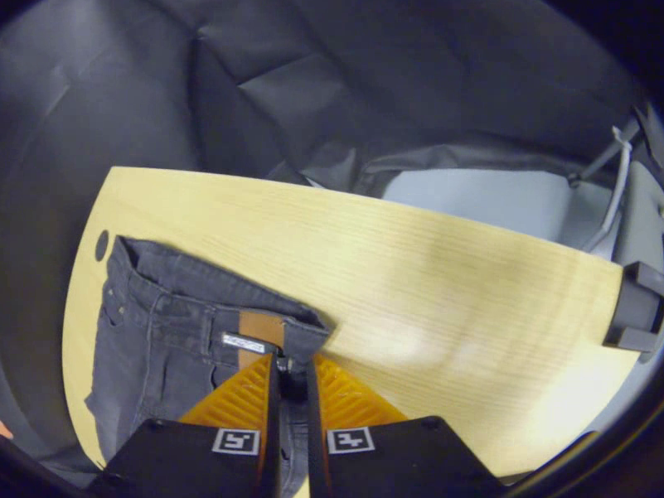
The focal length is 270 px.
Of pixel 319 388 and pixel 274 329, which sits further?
pixel 274 329

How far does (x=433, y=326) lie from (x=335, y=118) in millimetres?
756

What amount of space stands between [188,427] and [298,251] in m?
0.127

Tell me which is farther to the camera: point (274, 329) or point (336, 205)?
point (336, 205)

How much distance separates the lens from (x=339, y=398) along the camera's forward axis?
0.092m

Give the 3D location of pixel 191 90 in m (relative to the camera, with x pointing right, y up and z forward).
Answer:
(-0.294, 0.408, 0.432)

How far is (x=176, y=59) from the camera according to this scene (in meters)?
0.353

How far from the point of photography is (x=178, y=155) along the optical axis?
0.478m

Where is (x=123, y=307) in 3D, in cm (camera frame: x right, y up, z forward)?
(-19.1, -6.3, 18.6)

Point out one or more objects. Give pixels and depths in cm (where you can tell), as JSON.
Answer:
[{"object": "table", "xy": [438, 299], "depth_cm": 12.7}, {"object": "black bracket", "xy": [637, 307]}, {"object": "waist", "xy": [222, 307], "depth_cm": 15.0}, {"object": "jeans", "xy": [156, 340], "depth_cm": 16.2}]

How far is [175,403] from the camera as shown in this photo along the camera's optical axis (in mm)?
147

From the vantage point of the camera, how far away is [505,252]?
119mm

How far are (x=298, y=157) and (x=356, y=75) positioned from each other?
14.93 inches

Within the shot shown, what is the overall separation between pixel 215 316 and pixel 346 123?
764 mm

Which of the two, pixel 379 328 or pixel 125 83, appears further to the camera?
pixel 125 83

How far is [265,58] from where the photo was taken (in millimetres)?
472

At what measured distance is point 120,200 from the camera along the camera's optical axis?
1.000 ft

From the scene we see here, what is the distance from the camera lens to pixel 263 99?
1.996 feet
